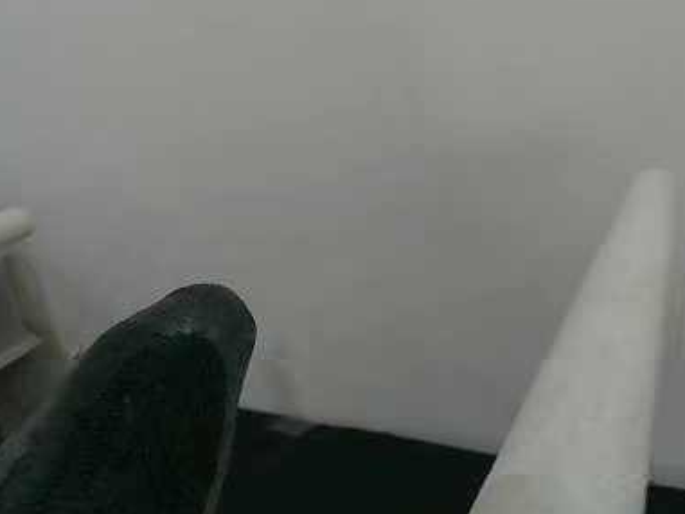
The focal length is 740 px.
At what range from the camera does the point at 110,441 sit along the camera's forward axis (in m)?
0.069

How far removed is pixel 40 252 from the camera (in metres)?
1.027

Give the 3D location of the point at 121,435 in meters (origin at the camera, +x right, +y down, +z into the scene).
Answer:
(-0.020, 0.016, 0.070)

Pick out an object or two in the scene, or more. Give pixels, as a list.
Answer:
- white leg (567, 468)

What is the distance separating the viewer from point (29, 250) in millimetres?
1034

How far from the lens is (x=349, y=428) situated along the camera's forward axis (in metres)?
0.802

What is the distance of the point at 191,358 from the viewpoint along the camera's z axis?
82mm

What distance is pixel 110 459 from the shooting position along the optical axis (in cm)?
6.8

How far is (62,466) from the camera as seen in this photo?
0.217 feet

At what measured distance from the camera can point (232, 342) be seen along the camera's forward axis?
3.72 inches
